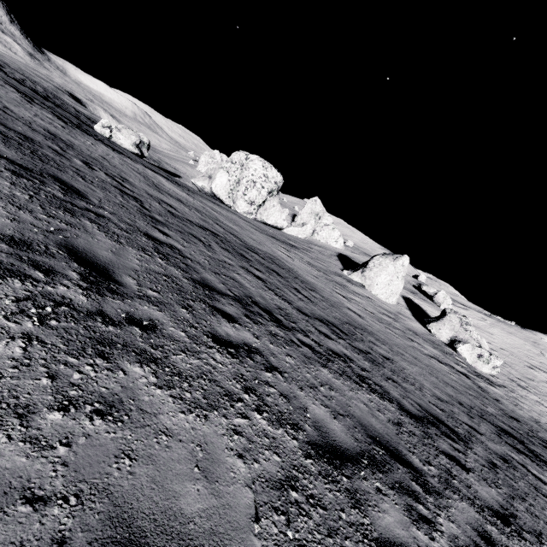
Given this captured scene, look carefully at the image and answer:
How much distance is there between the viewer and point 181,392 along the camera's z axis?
2986mm

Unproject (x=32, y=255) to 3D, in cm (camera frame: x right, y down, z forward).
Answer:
(-317, -24, 360)

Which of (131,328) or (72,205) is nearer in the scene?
(131,328)

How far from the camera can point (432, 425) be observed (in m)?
7.00

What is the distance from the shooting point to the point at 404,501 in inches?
143

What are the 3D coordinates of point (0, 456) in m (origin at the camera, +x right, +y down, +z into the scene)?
(-1.69, 1.13, 1.69)

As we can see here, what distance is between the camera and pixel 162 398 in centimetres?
277

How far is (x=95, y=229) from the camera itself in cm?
549

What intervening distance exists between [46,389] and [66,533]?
3.46ft

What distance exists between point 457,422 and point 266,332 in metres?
7.28

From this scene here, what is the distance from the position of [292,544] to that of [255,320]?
4138 millimetres

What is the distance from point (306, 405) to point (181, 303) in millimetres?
2671

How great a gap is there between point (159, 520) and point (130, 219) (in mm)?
7165

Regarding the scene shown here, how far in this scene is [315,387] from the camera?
500 cm

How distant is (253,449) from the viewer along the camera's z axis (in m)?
2.89

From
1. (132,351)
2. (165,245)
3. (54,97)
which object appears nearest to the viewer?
(132,351)

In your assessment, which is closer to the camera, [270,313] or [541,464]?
[270,313]

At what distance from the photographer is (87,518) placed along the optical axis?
1669mm

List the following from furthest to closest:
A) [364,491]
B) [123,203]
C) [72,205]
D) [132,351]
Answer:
[123,203], [72,205], [364,491], [132,351]

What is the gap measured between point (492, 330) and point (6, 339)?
4763cm

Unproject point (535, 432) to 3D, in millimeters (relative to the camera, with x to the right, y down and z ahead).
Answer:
(13439, 8134, 14031)

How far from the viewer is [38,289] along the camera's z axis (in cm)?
310

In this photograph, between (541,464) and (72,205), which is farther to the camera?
(541,464)
